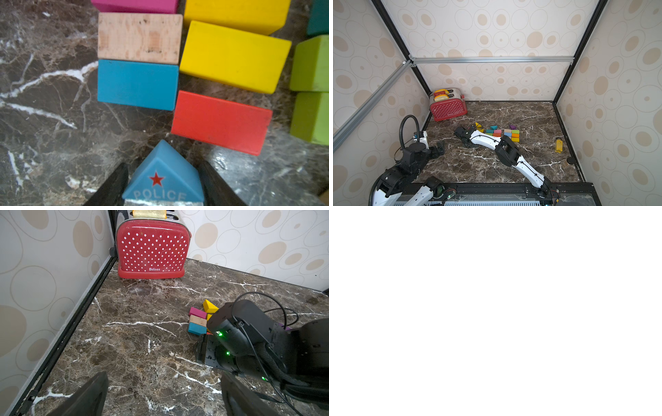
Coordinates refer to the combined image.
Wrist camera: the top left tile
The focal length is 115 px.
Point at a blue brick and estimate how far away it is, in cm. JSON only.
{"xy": [138, 83], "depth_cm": 8.2}
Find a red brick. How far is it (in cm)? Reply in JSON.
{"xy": [220, 123], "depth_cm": 7.7}
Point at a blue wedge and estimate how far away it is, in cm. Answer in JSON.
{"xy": [163, 177], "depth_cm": 7.2}
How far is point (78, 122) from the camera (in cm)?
11.0
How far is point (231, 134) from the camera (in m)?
0.08
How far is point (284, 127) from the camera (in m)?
0.09
